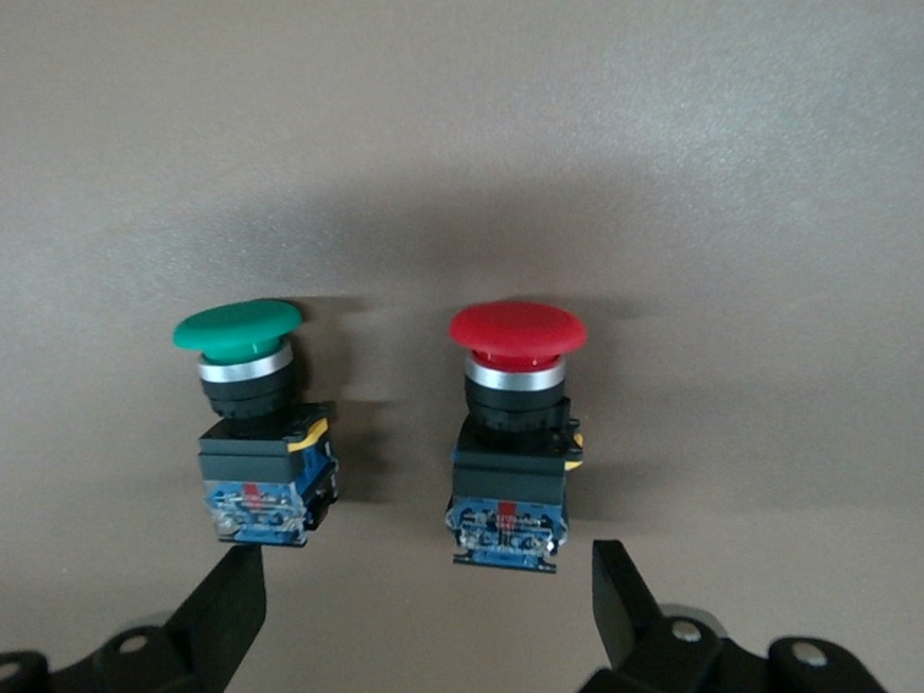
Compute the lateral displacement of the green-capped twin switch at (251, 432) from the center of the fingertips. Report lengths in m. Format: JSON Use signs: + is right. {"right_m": -0.059}
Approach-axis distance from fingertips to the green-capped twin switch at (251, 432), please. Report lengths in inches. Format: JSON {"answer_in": 0.9}
